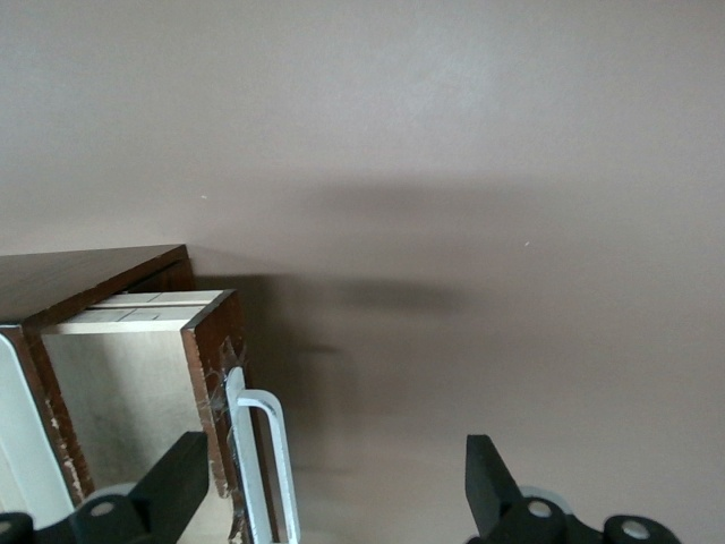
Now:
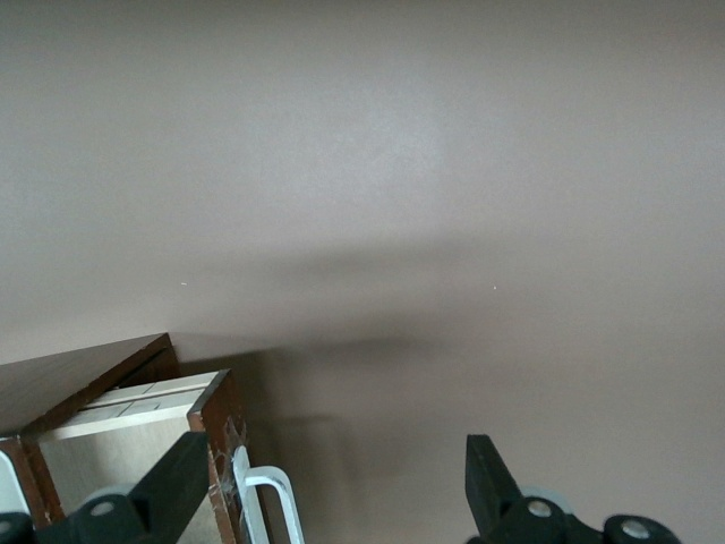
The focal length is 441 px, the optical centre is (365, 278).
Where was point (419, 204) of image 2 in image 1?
[458, 141]
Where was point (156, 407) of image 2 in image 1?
[155, 317]
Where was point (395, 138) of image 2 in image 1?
[443, 62]
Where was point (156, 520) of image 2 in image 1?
on the gripper
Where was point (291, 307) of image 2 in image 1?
[309, 235]
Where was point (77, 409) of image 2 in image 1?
[84, 308]
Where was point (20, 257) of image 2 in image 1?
[47, 150]
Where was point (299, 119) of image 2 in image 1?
[338, 28]
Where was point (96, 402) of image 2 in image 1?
[103, 304]
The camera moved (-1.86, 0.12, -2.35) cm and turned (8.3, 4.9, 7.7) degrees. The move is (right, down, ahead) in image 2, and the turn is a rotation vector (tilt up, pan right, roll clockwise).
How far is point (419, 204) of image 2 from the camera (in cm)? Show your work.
In image 1: (458, 141)
Lens distortion: small
Corrected for the turn = (458, 141) rotated by (-8.3, -4.9, -7.7) degrees = (403, 201)
Shift in x = 403 - 419 = -16 px
Pixels from centre = 403 - 365 = 38 px
Depth = (focal length * move right - pixels from centre * move ahead) / shift = (441 * (-1.86) - 38 * (-2.35)) / (-16) = (-820.26 - (-89.3)) / (-16) = -730.96 / (-16) = 45.7 cm
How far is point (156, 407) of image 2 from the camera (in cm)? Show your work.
In image 1: (155, 317)
Lens distortion: small
Corrected for the turn = (155, 317) rotated by (-8.3, -4.9, -7.7) degrees = (112, 419)
Shift in x = 112 - 156 = -44 px
Pixels from centre = 112 - 365 = -253 px
Depth = (focal length * move right - pixels from centre * move ahead) / shift = (441 * (-1.86) - (-253) * (-2.35)) / (-44) = (-820.26 - 594.55) / (-44) = -1414.81 / (-44) = 32.2 cm
